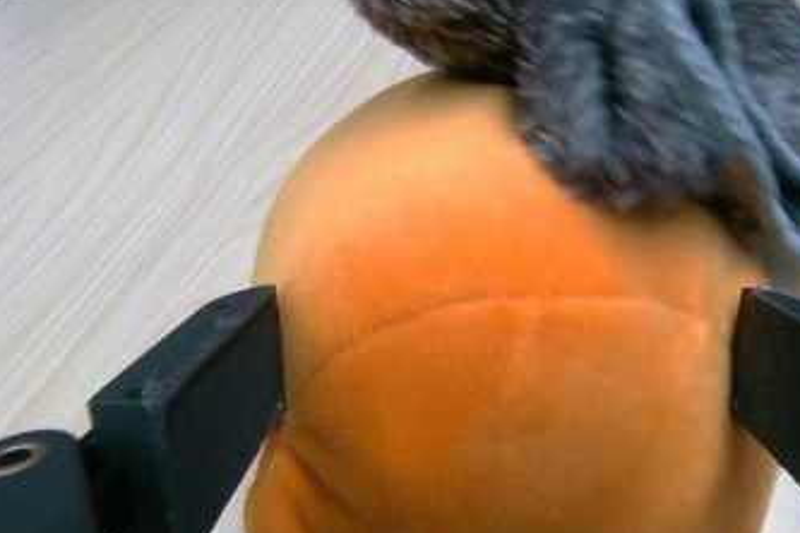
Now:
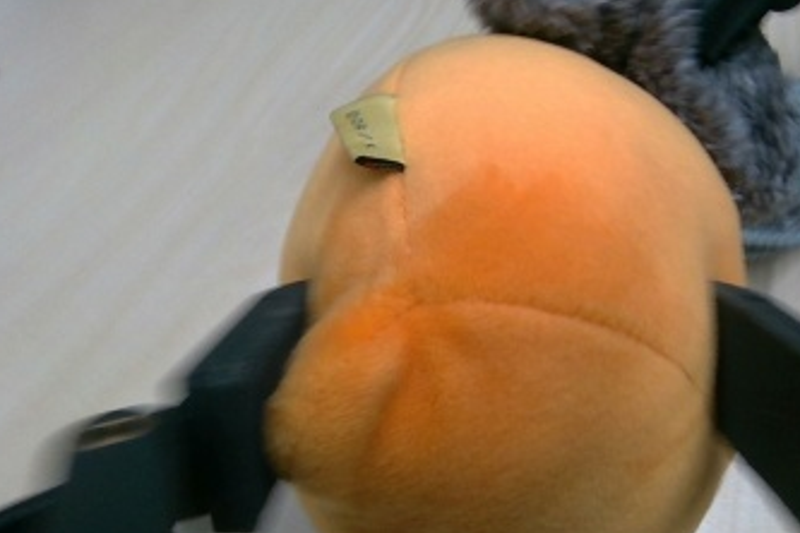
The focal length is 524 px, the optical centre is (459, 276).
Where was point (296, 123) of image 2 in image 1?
[259, 142]
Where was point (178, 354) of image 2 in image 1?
hidden
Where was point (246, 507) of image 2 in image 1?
on the gripper
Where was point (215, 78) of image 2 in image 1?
[178, 100]
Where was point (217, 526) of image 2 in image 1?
on the gripper
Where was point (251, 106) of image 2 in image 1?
[213, 128]
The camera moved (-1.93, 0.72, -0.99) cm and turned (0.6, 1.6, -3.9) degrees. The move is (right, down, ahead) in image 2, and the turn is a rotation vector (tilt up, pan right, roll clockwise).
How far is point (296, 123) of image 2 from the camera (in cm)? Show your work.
Same point in image 1: (259, 142)
Lens distortion: small
Without the rotation = (259, 142) rotated by (-0.6, -1.6, 3.9) degrees = (252, 133)
Parallax in x = 252 − 296 = -44 px
Pixels from centre = 252 − 459 = -207 px
Depth = (focal length × move right − pixels from centre × move ahead) ÷ parallax = (524 × (-1.93) − (-207) × (-0.99)) ÷ (-44) = (-1011.32 − 204.93) ÷ (-44) = -1216.25 ÷ (-44) = 27.6 cm
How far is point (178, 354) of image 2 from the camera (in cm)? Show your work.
Same point in image 1: hidden, so can't triangulate
Depth by eye ≈ 19.2 cm
